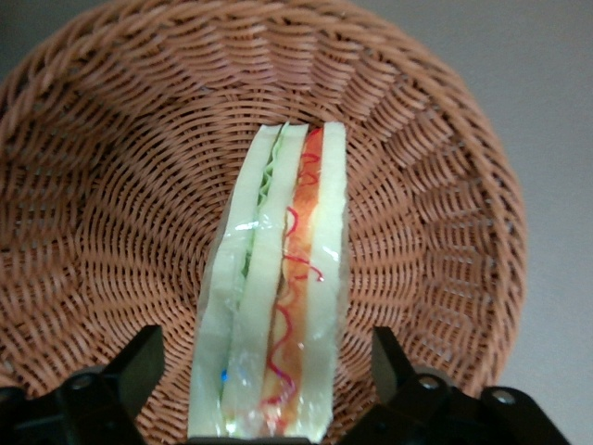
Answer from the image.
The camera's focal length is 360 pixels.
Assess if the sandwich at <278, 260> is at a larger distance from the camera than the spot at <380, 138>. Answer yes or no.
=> no
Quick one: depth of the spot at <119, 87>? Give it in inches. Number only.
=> 7.1
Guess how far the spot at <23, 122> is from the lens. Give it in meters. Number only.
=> 0.167
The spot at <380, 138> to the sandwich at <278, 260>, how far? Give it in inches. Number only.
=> 4.2
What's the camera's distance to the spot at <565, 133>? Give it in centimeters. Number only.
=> 22.6
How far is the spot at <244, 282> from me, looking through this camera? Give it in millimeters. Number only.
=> 135
